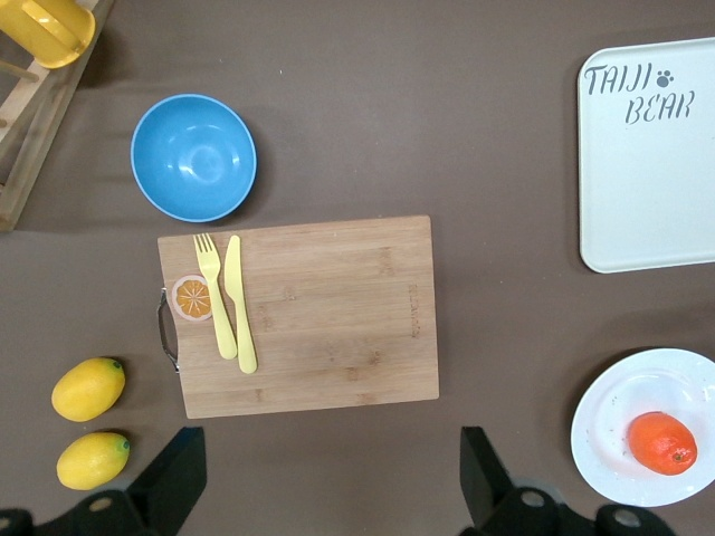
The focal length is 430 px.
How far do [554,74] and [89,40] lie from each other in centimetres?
51.1

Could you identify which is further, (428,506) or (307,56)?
(428,506)

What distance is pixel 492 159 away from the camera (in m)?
0.526

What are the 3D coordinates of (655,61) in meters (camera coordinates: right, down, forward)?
(0.348, -0.250, 0.508)

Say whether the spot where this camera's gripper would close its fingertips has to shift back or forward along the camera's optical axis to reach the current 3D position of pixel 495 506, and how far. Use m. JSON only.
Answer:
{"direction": "back", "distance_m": 0.056}

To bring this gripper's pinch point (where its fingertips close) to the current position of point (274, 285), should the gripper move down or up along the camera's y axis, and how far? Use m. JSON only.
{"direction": "up", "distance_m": 0.047}

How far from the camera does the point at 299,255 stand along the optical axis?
0.527 m

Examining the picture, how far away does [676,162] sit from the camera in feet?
1.737

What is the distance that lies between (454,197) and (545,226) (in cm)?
12.2

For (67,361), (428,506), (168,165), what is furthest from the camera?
(428,506)

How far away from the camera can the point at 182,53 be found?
49.7 centimetres

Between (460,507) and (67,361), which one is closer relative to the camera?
(67,361)

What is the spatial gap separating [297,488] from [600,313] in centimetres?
47.0

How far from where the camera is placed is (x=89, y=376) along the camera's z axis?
51.2 cm

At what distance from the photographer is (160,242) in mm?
522

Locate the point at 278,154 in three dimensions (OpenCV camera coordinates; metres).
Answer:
(-0.099, -0.142, 0.519)

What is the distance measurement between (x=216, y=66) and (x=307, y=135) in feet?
0.430

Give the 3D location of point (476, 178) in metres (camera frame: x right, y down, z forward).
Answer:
(0.141, -0.116, 0.529)

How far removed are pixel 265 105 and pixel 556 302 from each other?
0.438m

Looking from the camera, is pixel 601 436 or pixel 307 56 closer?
pixel 307 56

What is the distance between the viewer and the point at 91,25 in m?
0.437

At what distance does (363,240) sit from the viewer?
52.5cm

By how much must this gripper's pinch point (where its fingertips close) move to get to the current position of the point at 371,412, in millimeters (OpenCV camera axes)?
(24, 124, 413)

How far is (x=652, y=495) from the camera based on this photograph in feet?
1.932

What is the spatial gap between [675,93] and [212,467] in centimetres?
75.5

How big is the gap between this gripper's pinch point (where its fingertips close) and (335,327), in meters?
0.380

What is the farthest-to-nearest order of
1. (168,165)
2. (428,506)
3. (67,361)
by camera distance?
(428,506) > (67,361) > (168,165)
